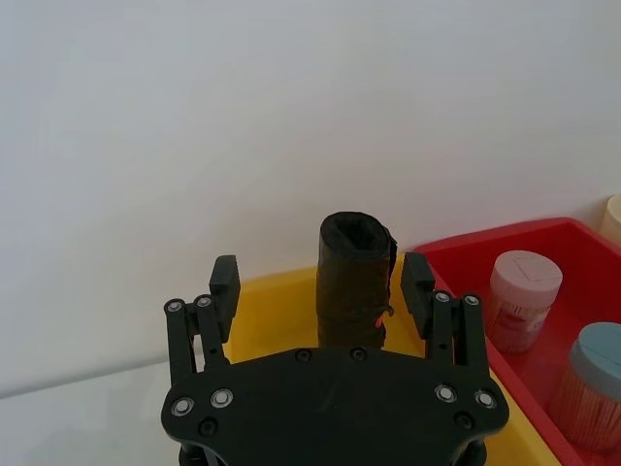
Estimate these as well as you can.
Which has the larger distance to the camera, point 201,421 or point 391,142?
point 391,142
I need to know which is nearer the camera, point 275,226 or the bag located at 355,282.
bag located at 355,282
Compare the depth of point 549,177 and point 569,382; which is closer to the camera?
point 569,382
How far from the camera would you say point 20,202 is? (in cm) Leave out the unit.
25.1
